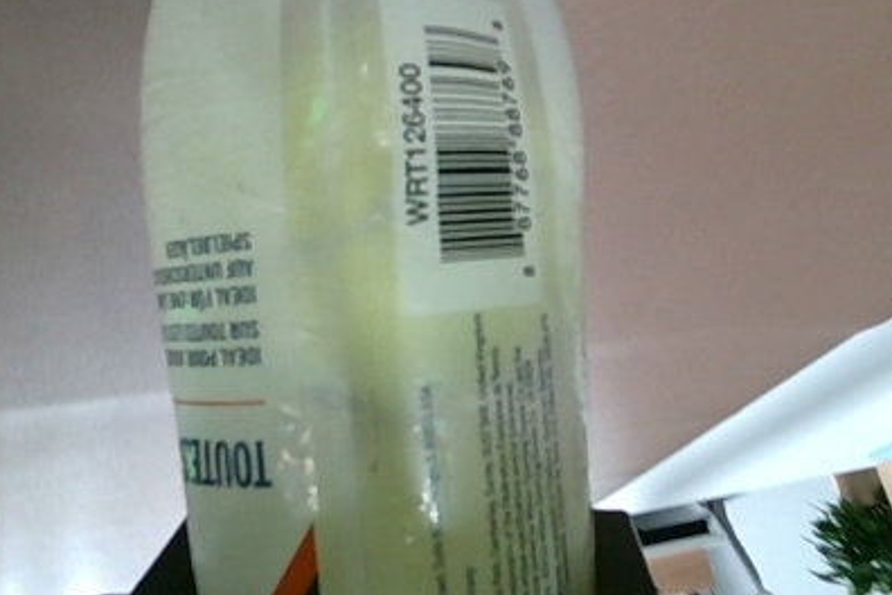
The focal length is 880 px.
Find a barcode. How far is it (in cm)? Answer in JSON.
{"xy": [474, 89], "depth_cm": 11.9}
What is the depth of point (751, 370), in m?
0.656
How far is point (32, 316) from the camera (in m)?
0.341
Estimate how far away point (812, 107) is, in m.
0.328
